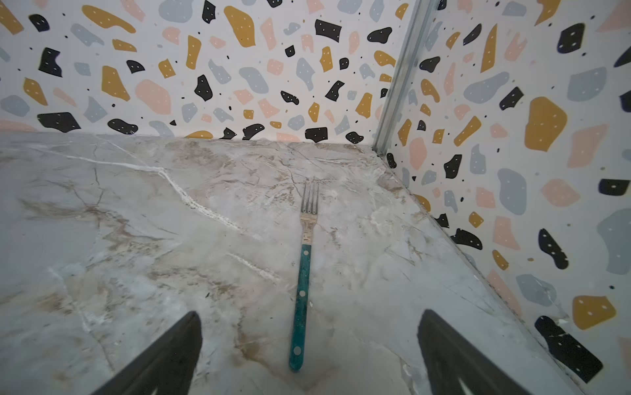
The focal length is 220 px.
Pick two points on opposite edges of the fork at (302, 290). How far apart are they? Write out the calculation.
Physical span ≈ 24.9 cm
Edges: (296, 371), (311, 181)
Span in pixels = √((311 - 296)² + (371 - 181)²) = 191 px
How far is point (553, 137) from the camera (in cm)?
26.2
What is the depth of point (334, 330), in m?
0.203
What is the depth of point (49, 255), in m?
0.219
